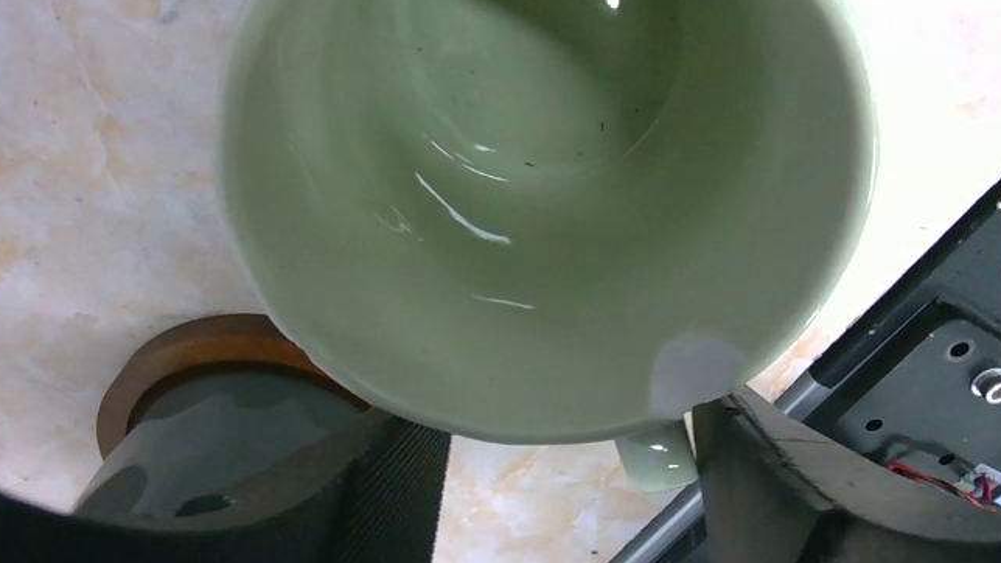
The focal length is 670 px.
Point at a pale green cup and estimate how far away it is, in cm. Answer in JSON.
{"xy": [549, 134], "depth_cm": 16.3}
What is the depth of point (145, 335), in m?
0.211
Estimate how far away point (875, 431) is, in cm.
24.9
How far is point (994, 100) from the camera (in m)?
0.186
